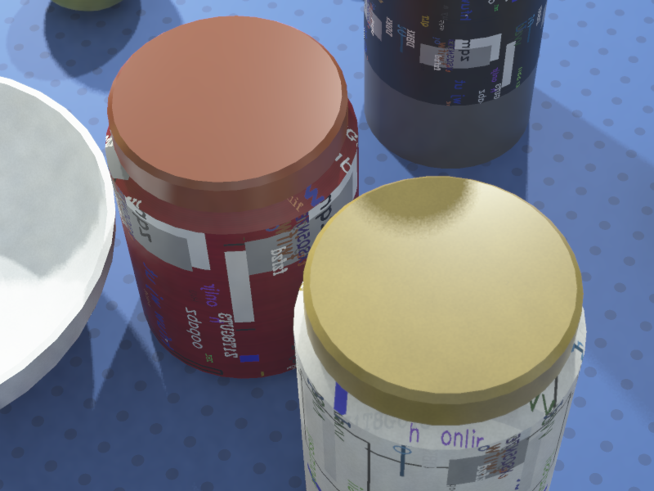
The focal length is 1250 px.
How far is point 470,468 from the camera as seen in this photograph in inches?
13.34

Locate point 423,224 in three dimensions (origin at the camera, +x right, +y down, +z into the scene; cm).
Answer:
(2.7, -0.6, 34.9)

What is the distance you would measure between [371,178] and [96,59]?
0.151 m

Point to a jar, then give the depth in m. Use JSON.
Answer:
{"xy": [228, 183], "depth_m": 0.399}

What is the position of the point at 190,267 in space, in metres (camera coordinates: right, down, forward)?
(-0.047, 0.007, 0.430)

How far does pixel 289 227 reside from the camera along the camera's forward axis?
41.7cm

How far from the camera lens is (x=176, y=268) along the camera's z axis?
17.09 inches

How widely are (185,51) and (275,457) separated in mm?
153

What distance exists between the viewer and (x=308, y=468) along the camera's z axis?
398 mm

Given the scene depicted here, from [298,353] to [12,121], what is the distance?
230mm

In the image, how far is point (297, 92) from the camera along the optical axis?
422 mm

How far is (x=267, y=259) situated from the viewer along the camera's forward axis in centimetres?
42.5

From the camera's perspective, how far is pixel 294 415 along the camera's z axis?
1.575ft

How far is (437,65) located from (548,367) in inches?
8.27

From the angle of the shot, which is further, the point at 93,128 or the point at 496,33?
the point at 93,128

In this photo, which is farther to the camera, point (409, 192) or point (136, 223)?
point (136, 223)

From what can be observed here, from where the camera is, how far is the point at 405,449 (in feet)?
1.089

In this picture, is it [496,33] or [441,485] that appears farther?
[496,33]
